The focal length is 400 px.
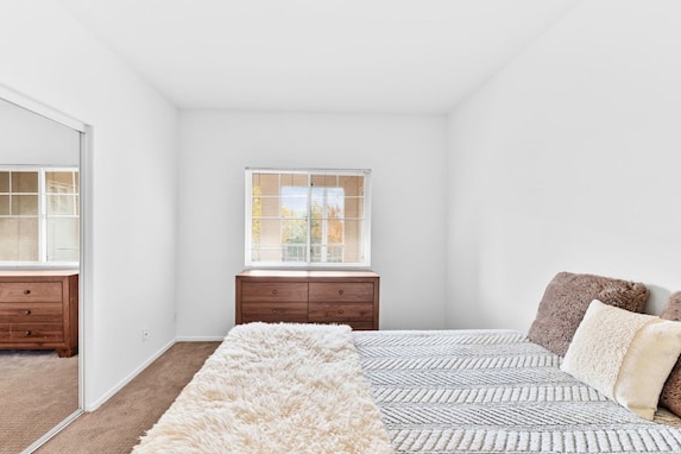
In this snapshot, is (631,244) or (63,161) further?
(63,161)

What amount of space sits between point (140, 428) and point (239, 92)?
2831 mm

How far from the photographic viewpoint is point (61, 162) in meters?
2.40

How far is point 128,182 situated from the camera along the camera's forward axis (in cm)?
316

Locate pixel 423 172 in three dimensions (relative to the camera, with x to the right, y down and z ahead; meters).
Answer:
(0.93, -0.61, 4.48)

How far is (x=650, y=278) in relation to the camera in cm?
186

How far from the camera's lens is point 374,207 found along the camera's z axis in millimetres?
4447

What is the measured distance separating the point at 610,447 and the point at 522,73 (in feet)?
8.20

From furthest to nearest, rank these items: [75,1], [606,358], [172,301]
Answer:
[172,301] → [75,1] → [606,358]

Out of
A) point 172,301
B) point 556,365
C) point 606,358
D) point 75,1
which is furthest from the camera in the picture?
point 172,301

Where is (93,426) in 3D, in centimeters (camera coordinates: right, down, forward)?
(-157, 126, 248)

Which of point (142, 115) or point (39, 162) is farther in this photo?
point (142, 115)

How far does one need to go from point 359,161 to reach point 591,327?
3033 millimetres

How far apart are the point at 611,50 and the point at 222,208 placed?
3.57m

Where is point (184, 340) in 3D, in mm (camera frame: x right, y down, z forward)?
(-1691, 1228, 4262)

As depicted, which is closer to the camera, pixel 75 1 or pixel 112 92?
pixel 75 1

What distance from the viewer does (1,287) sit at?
1989mm

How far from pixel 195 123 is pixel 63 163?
2010mm

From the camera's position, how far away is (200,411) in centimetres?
126

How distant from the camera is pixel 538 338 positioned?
2183 millimetres

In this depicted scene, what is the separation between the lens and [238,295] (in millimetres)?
3740

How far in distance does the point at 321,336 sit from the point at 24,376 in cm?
167

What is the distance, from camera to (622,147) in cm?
202
